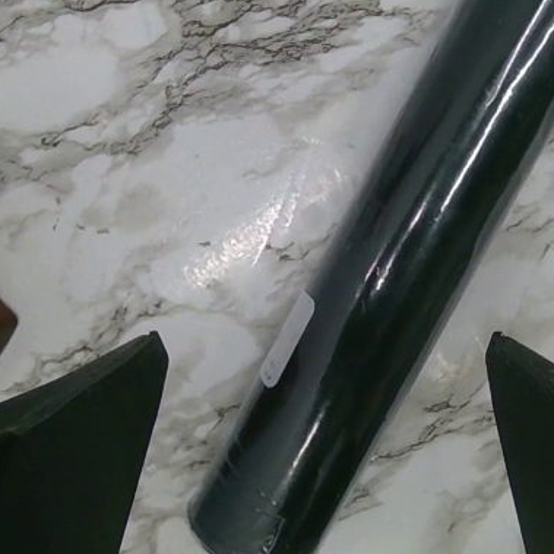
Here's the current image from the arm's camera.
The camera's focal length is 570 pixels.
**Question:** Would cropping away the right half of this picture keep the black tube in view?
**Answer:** no

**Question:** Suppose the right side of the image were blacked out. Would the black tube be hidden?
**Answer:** yes

